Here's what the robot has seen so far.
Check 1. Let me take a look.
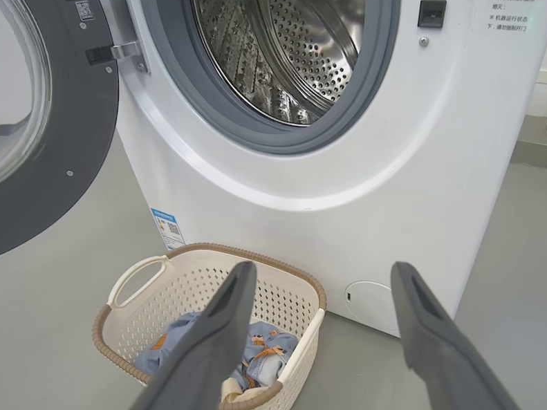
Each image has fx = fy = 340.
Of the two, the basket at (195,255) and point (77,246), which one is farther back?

point (77,246)

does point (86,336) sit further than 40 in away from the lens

no

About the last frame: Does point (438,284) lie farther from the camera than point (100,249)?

no

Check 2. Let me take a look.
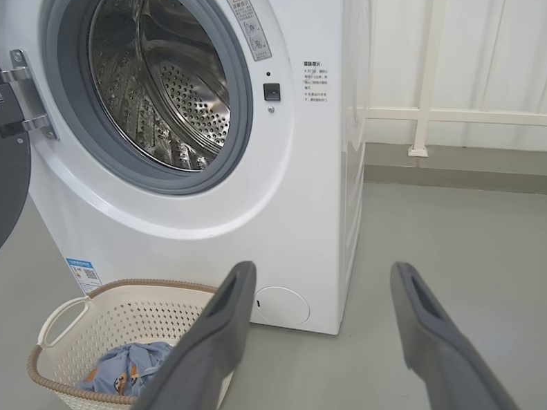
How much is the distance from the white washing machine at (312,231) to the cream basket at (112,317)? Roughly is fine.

16 in

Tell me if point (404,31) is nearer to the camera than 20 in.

no

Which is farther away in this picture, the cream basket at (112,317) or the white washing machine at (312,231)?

the cream basket

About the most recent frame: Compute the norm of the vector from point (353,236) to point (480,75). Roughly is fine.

31 in

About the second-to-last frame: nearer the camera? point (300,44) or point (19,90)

point (19,90)

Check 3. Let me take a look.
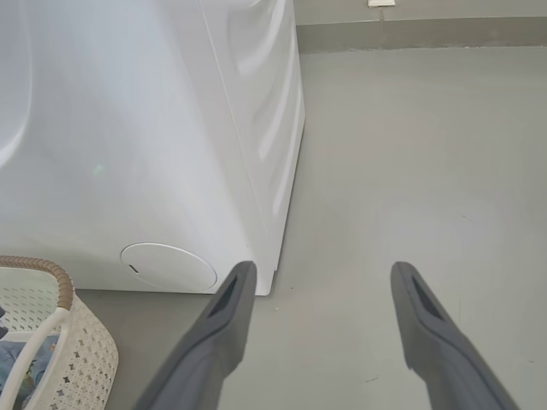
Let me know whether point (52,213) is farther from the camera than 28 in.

no

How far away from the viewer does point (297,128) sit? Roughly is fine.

23 in

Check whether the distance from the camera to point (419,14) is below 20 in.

no

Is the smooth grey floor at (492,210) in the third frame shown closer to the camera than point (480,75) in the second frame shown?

yes

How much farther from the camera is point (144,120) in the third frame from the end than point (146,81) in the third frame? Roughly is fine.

13 in

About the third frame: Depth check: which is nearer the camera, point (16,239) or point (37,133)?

point (37,133)

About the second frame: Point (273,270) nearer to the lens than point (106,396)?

no

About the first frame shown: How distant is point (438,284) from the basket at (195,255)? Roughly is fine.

14 in

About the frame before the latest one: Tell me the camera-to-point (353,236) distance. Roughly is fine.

28 in

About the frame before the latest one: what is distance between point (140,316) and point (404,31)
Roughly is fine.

43 in

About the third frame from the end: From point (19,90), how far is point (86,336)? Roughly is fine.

16 in

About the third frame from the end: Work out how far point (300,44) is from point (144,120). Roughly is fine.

14 in

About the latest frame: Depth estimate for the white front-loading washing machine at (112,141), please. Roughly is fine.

10 in

